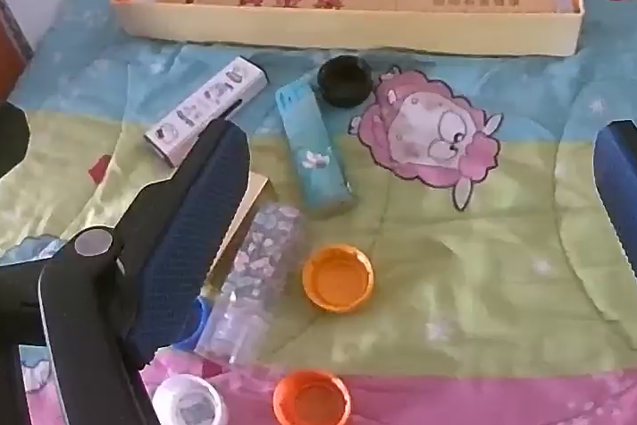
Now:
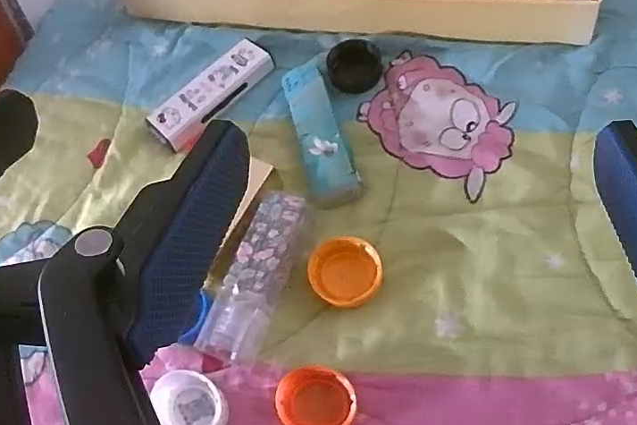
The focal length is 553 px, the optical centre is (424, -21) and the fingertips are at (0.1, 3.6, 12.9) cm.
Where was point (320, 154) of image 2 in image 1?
[313, 167]
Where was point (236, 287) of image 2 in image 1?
[234, 294]
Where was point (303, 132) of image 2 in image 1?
[296, 146]
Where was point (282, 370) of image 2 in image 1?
[281, 374]
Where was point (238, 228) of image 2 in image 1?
[236, 236]
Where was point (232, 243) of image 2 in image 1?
[230, 251]
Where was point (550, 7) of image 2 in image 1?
[535, 20]
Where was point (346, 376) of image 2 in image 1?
[342, 379]
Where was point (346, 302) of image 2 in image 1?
[340, 308]
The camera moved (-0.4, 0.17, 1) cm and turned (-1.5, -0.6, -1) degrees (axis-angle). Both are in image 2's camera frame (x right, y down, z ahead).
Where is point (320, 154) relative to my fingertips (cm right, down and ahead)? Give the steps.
In image 1: (313, 167)
Lens distortion: small
Corrected for the turn = (313, 167) rotated by (1.5, 0.6, 1) degrees = (317, 149)
Disparity in y = 149 - 154 = -5 px, too small to triangulate
Estimated depth ≈ 24.6 cm
Right of the camera ≈ -4.9 cm
Down from the camera ≈ 8.1 cm
From the fingertips = (right, down, depth) - fingertips = (-4.9, 8.1, 24.6) - (0.1, 3.6, 12.9) = (-5.0, 4.5, 11.7) cm
If I closed now, would that point be between the fingertips? no
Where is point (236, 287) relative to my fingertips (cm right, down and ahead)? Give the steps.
In image 1: (234, 294)
Lens distortion: too large to triangulate
Estimated depth ≈ 18.7 cm
Right of the camera ≈ -7.5 cm
Down from the camera ≈ 12.3 cm
From the fingertips = (right, down, depth) - fingertips = (-7.5, 12.3, 18.7) - (0.1, 3.6, 12.9) = (-7.6, 8.7, 5.8) cm
If I closed now, would that point be between the fingertips? no
